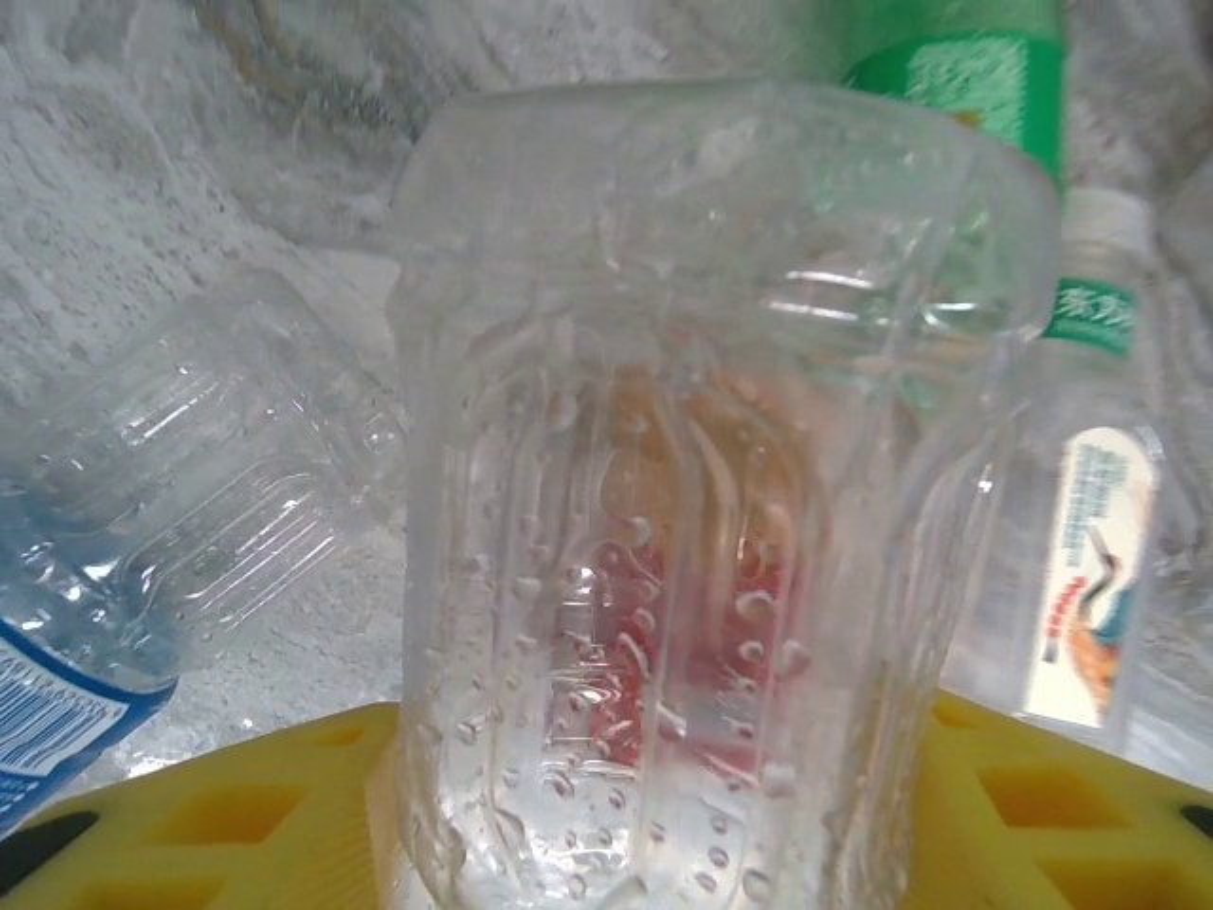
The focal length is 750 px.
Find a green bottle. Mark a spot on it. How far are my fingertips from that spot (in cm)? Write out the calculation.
Where the fingertips would meet: at (626, 736), depth: about 9.3 cm
Green bottle: at (982, 61), depth: about 18.2 cm
Ahead = object depth - fingertip depth = 18.2 - 9.3 = 8.9 cm
Right of the fingertips: about 8.9 cm
Down from the fingertips: about -13.2 cm
Total distance = sqrt(ahead^2 + right^2 + down^2) = sqrt(8.9^2 + 8.9^2 + (-13.2)^2) = 18.2 cm
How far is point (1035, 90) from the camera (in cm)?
18.2
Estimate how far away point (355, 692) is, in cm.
20.0
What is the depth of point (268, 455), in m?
0.193
